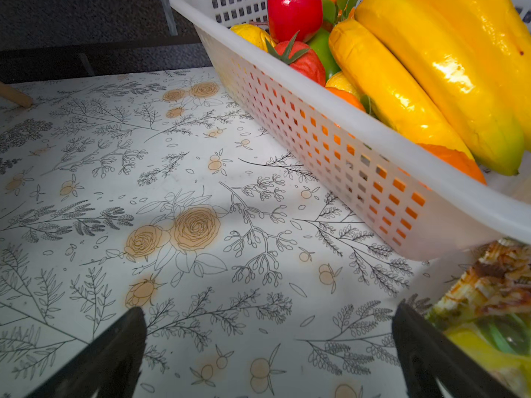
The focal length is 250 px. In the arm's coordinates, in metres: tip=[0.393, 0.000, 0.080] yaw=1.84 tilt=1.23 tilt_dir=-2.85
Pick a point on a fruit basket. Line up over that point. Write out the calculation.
Fruit basket: pixel (435, 213)
Going straight down, the gripper lands at: (273, 358)
Error right in the image ≈ 0.076 m
Error up in the image ≈ 0.039 m
Image right, in the arm's axes = (cos(yaw), sin(yaw)) = (cos(1.84), sin(1.84)) = (-0.266, 0.964)
Image up, in the arm's axes = (-sin(yaw), cos(yaw)) = (-0.964, -0.266)
Move = error right * image right + error up * image up = 0.076 * (-0.266, 0.964) + 0.039 * (-0.964, -0.266) = (-0.058, 0.063) m
Goal = tip + move = (0.393, 0.000) + (-0.058, 0.063) = (0.335, 0.063) m
Distance to move = sqrt((-0.058)^2 + 0.063^2) = 0.086 m
Lined up already (within 0.02 m)? 0.086 >= 0.02, so no
